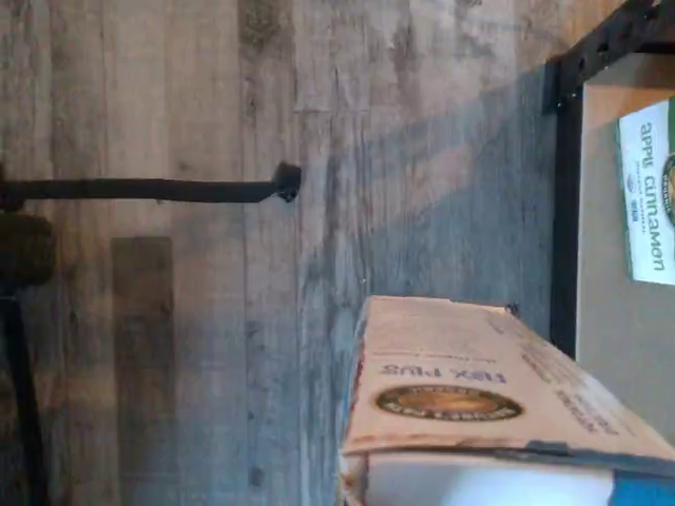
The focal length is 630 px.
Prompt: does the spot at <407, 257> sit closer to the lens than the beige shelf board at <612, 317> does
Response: no

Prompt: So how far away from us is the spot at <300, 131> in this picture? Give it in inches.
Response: 22.6 in

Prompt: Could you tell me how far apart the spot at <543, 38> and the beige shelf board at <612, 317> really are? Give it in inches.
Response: 10.0 in

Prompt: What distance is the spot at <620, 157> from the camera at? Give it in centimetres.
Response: 48.6 cm

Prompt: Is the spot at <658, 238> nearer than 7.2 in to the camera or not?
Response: no

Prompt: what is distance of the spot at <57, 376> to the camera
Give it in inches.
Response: 23.0 in

